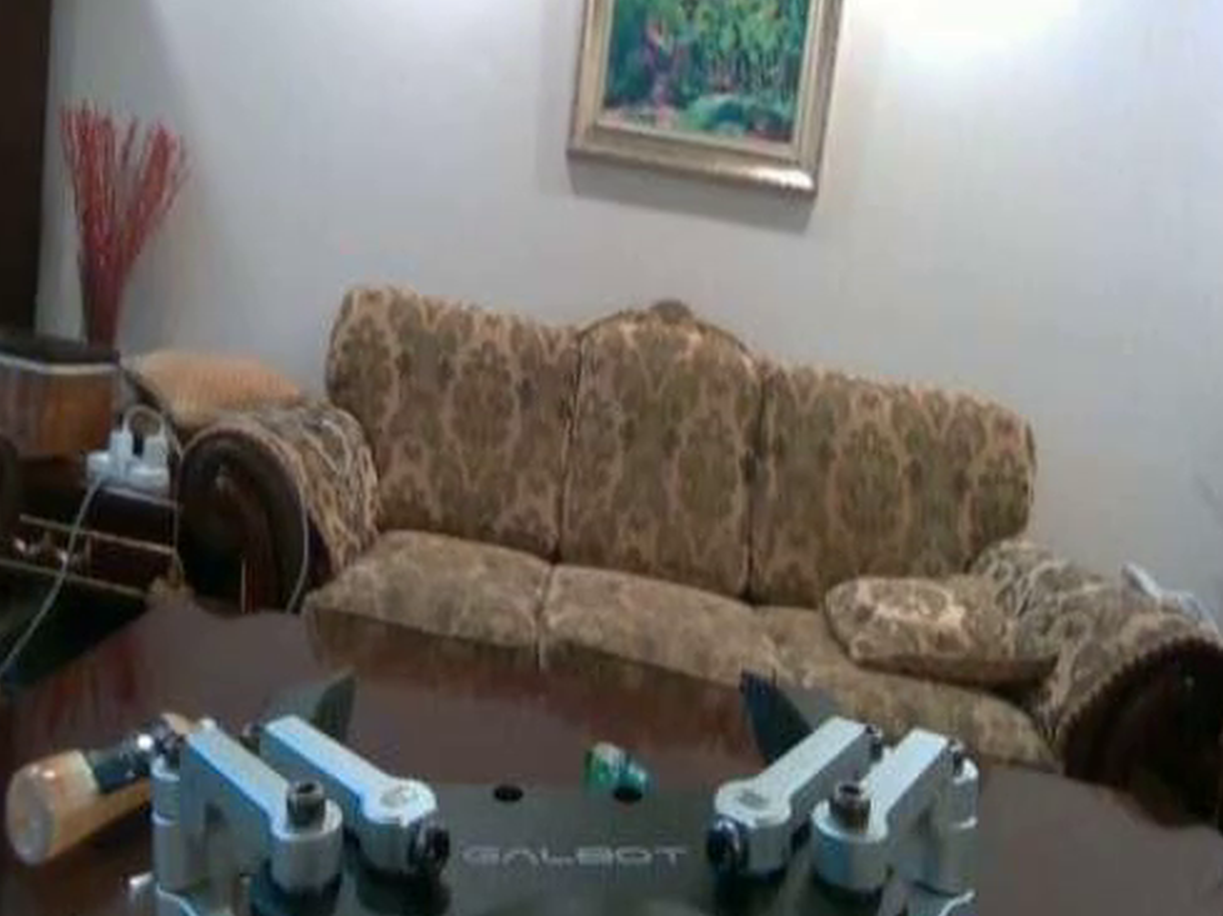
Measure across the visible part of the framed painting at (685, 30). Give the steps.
Real size ≈ 78.3 cm
Opposite edges: (586, 16), (835, 52)
Size in the image = √((835 − 586)² + (52 − 16)²) = 252 px
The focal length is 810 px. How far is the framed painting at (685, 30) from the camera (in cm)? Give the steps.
Distance from the camera = focal length × real size / size in the image = 810 × 78.3 / 252 = 251.7 cm
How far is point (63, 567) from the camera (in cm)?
197.9
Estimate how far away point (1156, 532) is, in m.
2.518
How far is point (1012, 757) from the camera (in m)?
1.632
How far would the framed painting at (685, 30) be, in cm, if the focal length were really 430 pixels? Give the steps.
Distance from the camera = focal length × real size / size in the image = 430 × 78.3 / 252 = 133.6 cm
